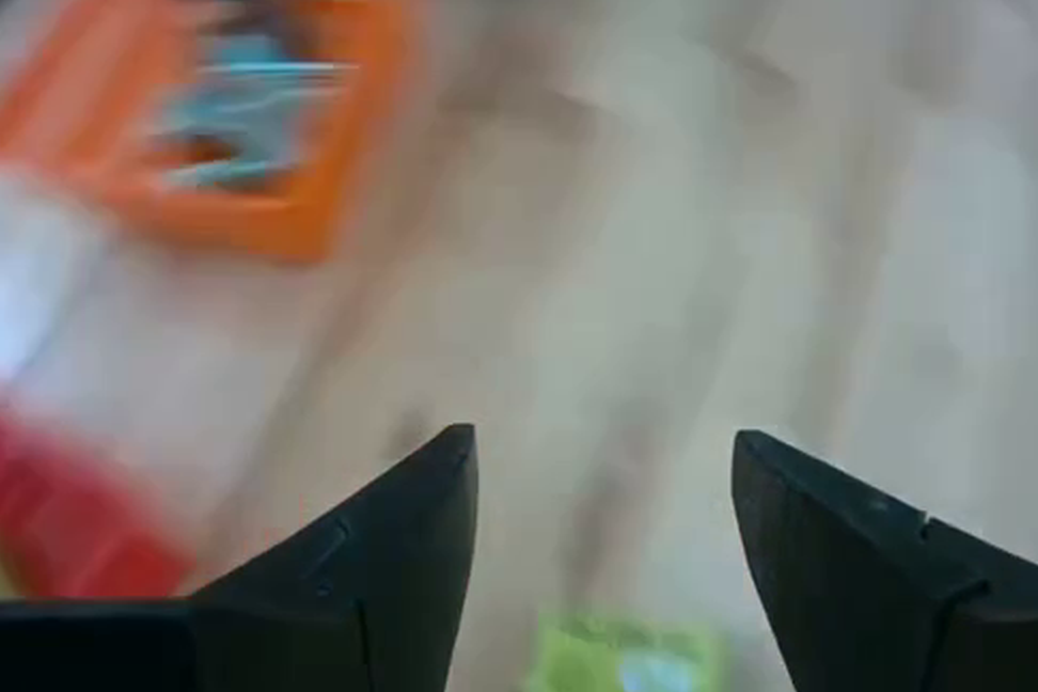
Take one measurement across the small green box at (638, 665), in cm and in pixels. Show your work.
True size: about 5.9 cm
Edges: (535, 665), (725, 665)
Size in the image = 725 - 535 = 190 px
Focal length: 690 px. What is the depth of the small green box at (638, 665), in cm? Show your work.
Depth = focal length * true size / size in the image = 690 * 5.9 / 190 = 21.4 cm
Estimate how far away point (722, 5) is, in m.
0.370
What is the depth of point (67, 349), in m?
0.263
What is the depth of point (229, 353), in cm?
26.4
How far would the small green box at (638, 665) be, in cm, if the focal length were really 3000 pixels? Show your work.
Depth = focal length * true size / size in the image = 3000 * 5.9 / 190 = 93.2 cm
